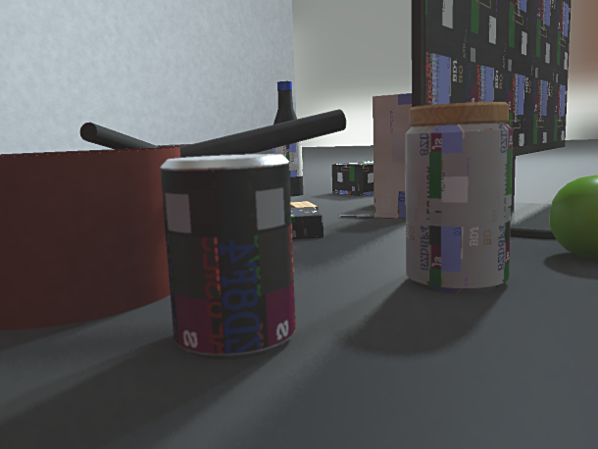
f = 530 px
### At what distance from the camera does the can @ (229, 253) appear (meters)? Format: JSON
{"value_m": 0.278}

### Can you measure the jar @ (458, 196) to the pot @ (91, 225) (meters)? Format: JSON
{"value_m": 0.256}

### Which has the larger depth value, the monitor @ (498, 66) or the pot @ (91, 225)? Format: JSON
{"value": "monitor"}

### How far does the camera sit from the jar @ (458, 196) (meters)? Format: JSON
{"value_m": 0.376}

### For this image, determine the depth of point (404, 444). [meters] Format: JSON
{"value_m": 0.206}

